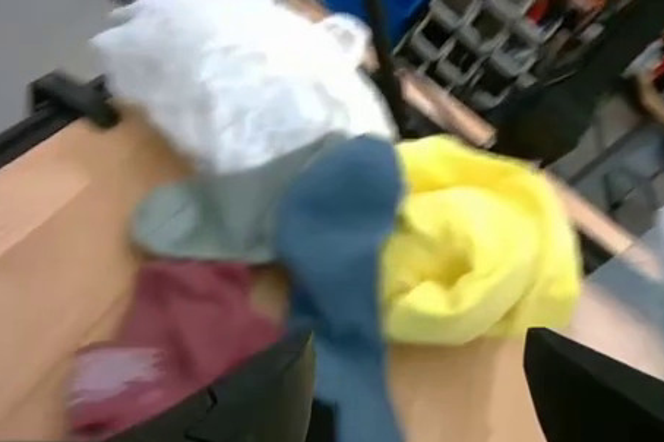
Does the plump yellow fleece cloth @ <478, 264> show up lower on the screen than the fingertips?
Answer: no
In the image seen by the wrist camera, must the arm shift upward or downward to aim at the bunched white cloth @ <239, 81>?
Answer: up
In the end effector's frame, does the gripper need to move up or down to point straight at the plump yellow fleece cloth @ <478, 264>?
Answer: down
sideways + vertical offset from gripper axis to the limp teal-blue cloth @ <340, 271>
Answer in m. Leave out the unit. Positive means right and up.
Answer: [-0.033, -0.065]
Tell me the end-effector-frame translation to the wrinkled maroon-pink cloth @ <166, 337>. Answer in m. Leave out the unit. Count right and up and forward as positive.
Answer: [-0.130, -0.080, 0.147]
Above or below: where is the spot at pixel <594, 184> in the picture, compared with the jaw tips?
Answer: above
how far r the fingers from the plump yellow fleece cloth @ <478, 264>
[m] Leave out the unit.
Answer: 0.252
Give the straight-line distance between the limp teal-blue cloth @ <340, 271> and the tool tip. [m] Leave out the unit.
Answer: 0.226
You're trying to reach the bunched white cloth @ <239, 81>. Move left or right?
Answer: left
